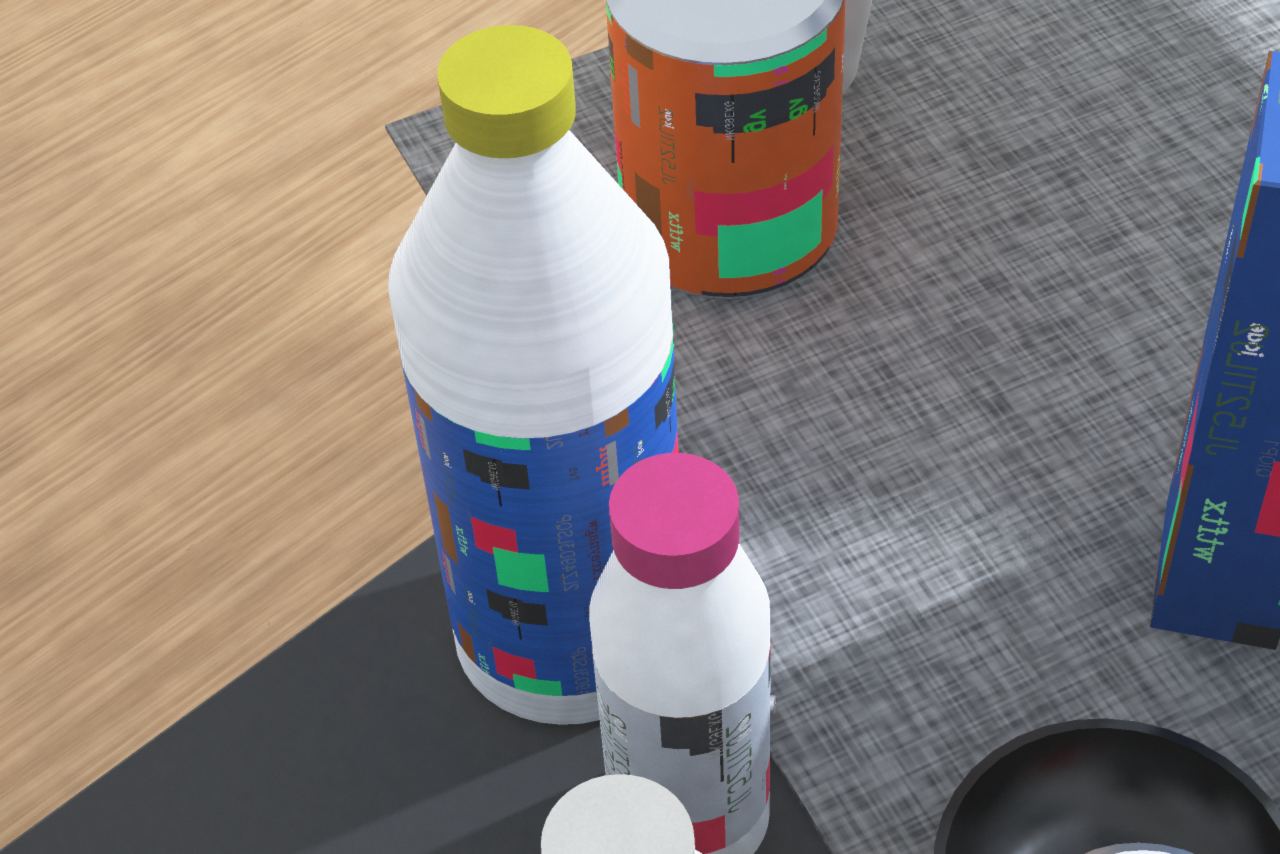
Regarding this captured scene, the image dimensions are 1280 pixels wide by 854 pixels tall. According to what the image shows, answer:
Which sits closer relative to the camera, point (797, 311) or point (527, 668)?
point (527, 668)

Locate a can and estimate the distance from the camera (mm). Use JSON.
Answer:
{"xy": [731, 134], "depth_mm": 676}

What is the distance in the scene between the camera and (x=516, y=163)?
49.5 cm

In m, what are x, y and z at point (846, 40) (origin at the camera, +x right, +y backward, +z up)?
(0.072, -0.775, 0.136)

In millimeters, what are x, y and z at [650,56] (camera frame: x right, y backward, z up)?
(3, -663, 111)

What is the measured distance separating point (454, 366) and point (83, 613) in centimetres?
99.0

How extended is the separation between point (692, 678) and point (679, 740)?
2.6cm

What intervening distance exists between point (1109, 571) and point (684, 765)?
17.1 cm

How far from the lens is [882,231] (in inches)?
29.72

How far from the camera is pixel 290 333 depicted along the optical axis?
5.250 ft

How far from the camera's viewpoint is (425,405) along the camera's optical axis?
0.545 meters

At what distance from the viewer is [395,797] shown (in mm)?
623

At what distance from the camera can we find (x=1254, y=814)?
23.02 inches

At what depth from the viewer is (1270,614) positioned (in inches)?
24.66

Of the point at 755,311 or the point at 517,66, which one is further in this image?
the point at 755,311

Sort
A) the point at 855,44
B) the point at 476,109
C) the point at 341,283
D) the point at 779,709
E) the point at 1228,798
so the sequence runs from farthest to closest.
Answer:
1. the point at 341,283
2. the point at 855,44
3. the point at 779,709
4. the point at 1228,798
5. the point at 476,109

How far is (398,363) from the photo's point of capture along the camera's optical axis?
157.7 centimetres

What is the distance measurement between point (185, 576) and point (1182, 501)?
97.7 centimetres
